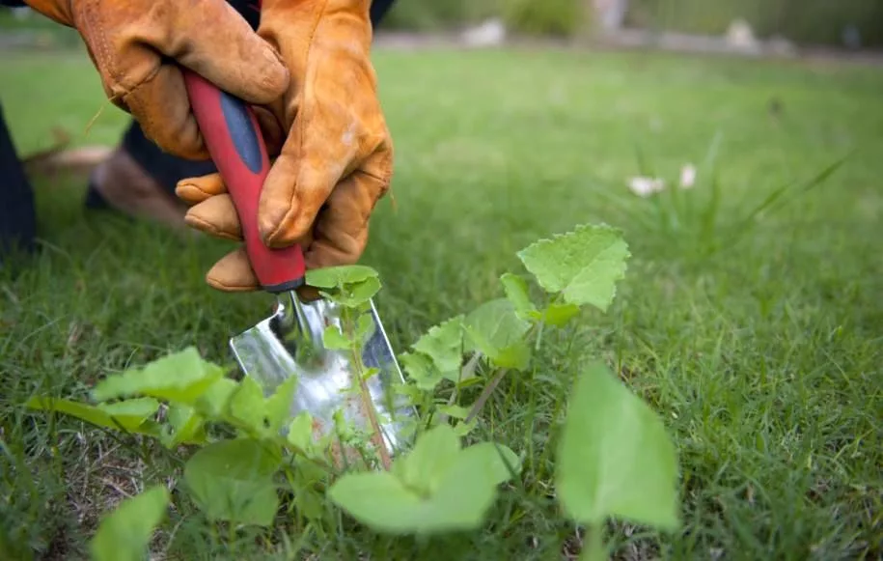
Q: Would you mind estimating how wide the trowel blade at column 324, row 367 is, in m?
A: Approx. 0.074 meters
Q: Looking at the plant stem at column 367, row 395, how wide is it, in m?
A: Approx. 0.005 meters
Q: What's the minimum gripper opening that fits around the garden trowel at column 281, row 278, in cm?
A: Approx. 7.7 centimeters
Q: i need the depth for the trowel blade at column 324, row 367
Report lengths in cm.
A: Approx. 62.3 centimeters
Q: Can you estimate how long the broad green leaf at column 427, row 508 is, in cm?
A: Approx. 7.2 centimeters
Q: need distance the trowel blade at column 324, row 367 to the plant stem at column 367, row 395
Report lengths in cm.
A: Approx. 6.6 centimeters
